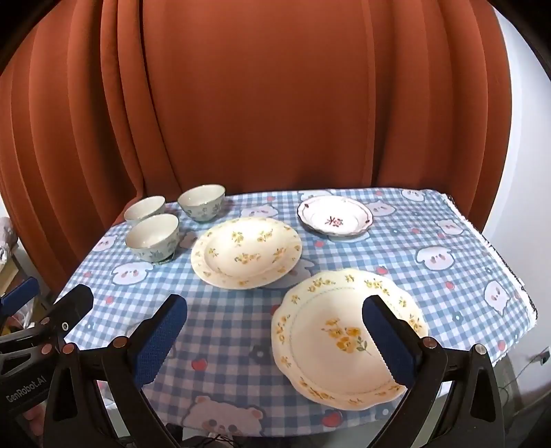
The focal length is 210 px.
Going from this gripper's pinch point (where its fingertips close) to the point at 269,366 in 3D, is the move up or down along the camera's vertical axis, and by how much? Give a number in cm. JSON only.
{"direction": "down", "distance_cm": 13.2}

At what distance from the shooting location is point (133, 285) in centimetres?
35.7

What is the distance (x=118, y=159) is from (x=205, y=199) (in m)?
0.393

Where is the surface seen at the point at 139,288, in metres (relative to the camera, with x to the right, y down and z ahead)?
(-0.268, 0.103, 0.351)

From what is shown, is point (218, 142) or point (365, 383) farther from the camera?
point (218, 142)

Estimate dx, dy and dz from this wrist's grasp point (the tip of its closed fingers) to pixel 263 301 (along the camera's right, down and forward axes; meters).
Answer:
(-0.017, 0.067, 0.197)

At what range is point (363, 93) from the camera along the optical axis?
0.434 m

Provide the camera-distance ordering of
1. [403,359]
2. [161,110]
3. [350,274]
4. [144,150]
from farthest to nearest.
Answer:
[144,150], [161,110], [350,274], [403,359]

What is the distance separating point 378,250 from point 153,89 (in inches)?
27.57

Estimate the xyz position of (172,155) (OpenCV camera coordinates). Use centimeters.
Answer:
(-30.1, -24.0, 54.5)

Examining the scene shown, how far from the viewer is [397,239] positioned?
0.431 m

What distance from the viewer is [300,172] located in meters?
0.604

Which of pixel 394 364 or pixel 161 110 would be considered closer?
pixel 394 364

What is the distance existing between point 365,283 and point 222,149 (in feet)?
1.614

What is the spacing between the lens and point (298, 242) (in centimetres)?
38.7

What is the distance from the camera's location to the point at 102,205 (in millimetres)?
562

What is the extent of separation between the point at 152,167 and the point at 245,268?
0.446 metres

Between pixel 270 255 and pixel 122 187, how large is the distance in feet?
2.041

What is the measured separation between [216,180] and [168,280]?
354 mm

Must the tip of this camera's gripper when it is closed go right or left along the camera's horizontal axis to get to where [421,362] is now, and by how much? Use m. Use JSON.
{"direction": "right", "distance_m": 0.053}

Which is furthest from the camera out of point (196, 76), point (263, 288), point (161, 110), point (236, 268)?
point (161, 110)

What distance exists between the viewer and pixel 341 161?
1.884ft

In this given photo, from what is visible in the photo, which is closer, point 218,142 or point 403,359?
point 403,359

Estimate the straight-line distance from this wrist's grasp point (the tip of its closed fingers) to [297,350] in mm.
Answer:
159

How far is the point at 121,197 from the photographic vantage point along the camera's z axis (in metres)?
0.618

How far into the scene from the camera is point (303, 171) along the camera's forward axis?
60.3 cm

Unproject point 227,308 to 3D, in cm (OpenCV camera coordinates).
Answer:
(-7.3, 11.5, 31.7)
